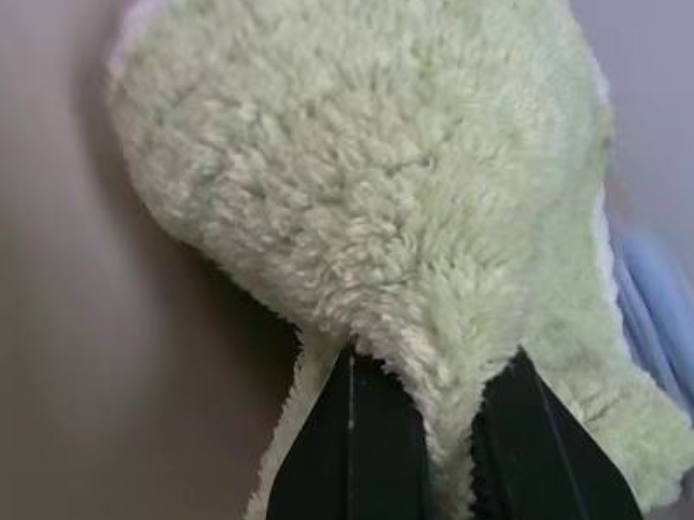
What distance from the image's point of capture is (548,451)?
0.219 feet

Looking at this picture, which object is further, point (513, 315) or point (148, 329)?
point (148, 329)

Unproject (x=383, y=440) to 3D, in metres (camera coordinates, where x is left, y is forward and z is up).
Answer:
(-0.004, 0.066, -0.018)

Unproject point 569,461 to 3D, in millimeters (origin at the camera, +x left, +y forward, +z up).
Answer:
(-22, 66, -20)

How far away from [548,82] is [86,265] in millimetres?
79

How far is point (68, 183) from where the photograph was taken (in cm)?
12.1

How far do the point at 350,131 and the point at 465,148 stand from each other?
0.01 metres

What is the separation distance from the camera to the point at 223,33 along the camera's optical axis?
86 millimetres

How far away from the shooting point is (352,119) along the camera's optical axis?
80mm

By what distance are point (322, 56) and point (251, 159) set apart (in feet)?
0.05

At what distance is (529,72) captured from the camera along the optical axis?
91mm

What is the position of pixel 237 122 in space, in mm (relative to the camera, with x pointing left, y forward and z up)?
(13, 84, 17)

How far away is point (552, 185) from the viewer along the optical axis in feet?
0.29

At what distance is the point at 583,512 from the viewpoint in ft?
0.21

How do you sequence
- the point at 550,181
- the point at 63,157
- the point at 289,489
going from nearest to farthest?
the point at 289,489
the point at 550,181
the point at 63,157

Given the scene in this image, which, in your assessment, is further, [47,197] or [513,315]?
[47,197]

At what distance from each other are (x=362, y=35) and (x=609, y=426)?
0.228 ft

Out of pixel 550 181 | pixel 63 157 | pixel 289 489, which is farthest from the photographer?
pixel 63 157

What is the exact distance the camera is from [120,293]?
119mm

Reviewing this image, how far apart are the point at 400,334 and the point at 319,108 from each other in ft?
0.09

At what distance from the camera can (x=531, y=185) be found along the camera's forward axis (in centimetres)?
8.3

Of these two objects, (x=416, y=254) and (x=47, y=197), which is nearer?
(x=416, y=254)

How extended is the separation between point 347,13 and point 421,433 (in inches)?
2.02
